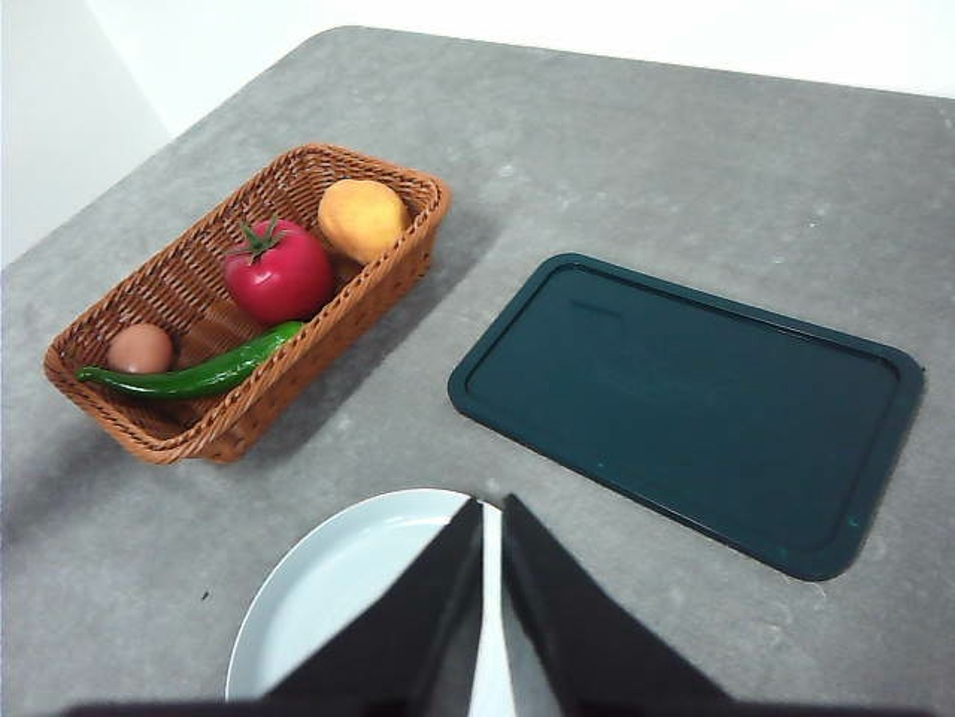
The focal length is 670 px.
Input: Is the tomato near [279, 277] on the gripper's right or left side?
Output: Left
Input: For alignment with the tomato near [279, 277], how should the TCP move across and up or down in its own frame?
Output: Left: 15.1 centimeters and down: 5.0 centimeters
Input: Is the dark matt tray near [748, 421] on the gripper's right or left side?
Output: Right
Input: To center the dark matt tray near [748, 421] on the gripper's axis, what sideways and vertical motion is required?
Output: Right: 15.5 centimeters and down: 11.1 centimeters
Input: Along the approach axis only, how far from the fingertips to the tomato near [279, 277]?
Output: 36.9 centimeters
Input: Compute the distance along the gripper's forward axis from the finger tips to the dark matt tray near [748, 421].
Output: 25.9 centimeters
